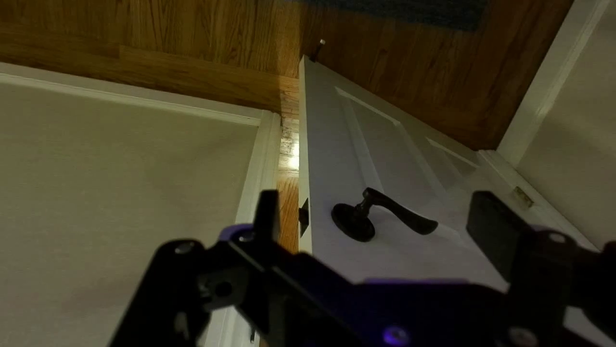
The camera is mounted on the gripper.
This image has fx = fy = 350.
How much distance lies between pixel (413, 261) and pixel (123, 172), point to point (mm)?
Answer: approximately 708 mm
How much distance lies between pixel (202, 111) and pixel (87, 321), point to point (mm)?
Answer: approximately 827 mm
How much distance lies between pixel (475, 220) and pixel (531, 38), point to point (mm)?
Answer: approximately 1379 mm
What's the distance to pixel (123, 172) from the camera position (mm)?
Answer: approximately 845 mm
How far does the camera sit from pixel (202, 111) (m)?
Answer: approximately 1.227 m
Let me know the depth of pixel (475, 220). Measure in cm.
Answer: approximately 15.7 cm
